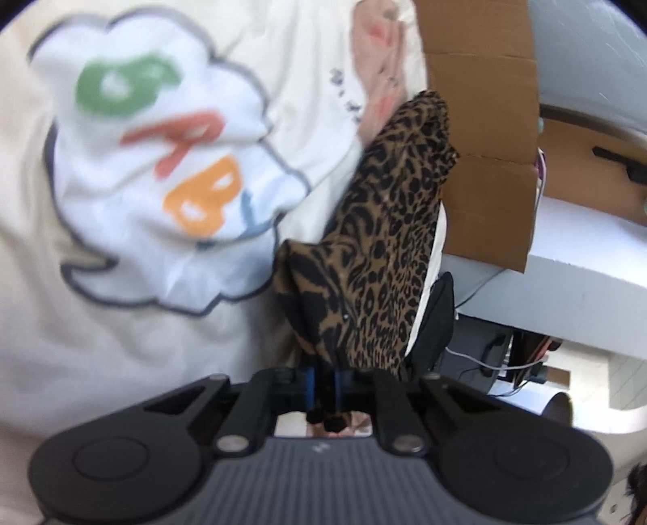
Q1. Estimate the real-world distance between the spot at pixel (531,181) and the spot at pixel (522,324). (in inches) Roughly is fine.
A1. Looks like 16 inches.

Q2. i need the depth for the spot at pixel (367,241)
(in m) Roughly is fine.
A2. Estimated at 0.22 metres.

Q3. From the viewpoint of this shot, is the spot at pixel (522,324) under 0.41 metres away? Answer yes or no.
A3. No

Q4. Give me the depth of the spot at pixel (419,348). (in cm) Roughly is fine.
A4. I'd say 55 centimetres.

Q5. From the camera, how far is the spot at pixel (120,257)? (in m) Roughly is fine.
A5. The camera is 0.09 metres from the spot at pixel (120,257).

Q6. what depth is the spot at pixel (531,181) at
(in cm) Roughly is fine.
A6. 41 centimetres from the camera.

